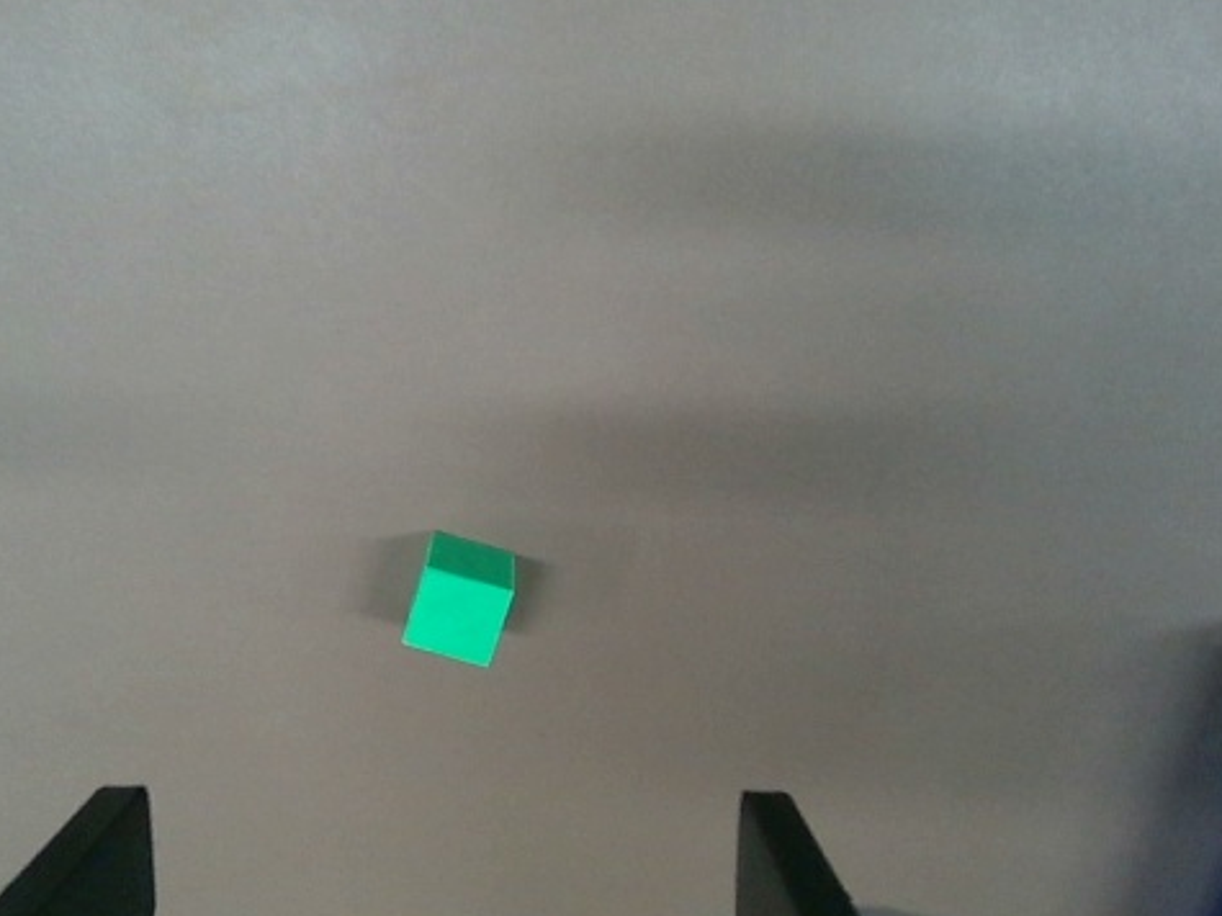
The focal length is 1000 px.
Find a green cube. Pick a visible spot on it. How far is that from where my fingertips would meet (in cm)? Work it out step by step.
Where the fingertips would meet: at (449, 853), depth ≈ 16.4 cm
Green cube: at (466, 587), depth ≈ 37.7 cm
Ahead = object depth − fingertip depth = 37.7 − 16.4 = 21.3 cm
Right of the fingertips ≈ -0.7 cm
Down from the fingertips ≈ -2.0 cm
Straight-line distance = √(ahead² + right² + down²) = √(21.3² + (-0.7)² + (-2.0)²) = 21.4 cm
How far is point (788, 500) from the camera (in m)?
0.395
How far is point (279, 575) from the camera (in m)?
0.413
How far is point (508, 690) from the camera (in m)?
0.429
